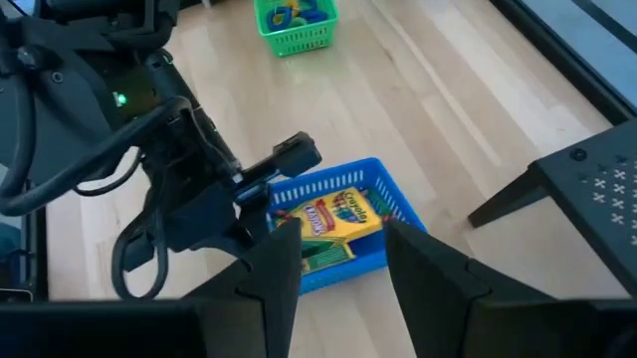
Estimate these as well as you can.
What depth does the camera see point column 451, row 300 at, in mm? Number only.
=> 66
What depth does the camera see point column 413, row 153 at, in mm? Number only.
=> 410
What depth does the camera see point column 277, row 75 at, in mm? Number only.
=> 484
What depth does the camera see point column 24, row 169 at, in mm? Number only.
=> 154
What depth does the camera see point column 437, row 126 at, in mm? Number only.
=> 423
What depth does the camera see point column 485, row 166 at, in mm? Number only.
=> 394
